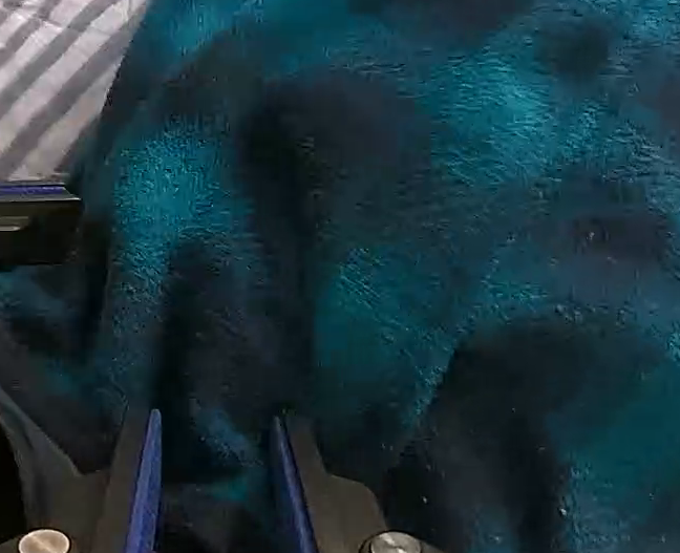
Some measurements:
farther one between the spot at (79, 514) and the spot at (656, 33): The spot at (656, 33).
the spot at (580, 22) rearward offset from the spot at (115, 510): 49 mm.
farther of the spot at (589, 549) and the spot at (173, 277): The spot at (173, 277).
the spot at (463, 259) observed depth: 128 mm.
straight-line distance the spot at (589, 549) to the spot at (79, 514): 92 mm.
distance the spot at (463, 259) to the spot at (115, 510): 80 mm.
